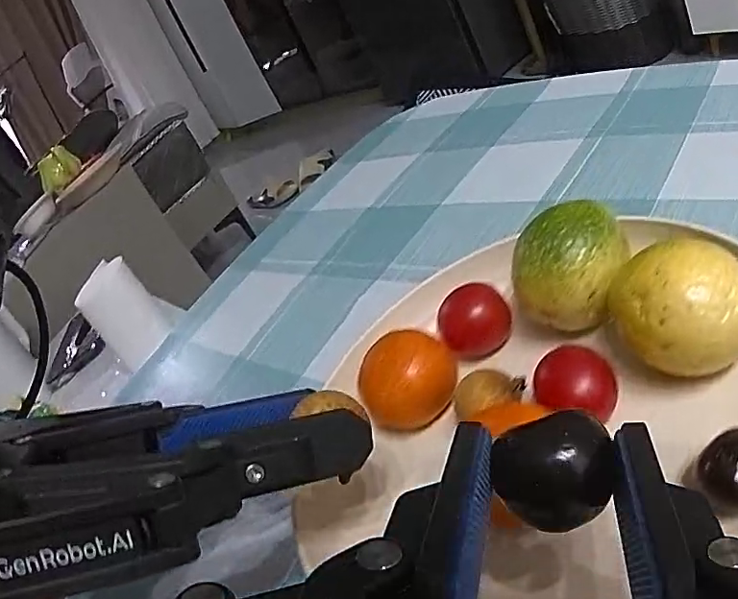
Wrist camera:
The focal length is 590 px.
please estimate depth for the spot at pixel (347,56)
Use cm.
238.0 centimeters

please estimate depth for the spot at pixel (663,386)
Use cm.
18.9 centimeters

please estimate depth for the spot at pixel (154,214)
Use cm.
122.8 centimeters

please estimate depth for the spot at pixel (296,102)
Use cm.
279.9 centimeters

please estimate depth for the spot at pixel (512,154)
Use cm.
40.0 centimeters

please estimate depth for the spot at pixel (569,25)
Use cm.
153.0 centimeters

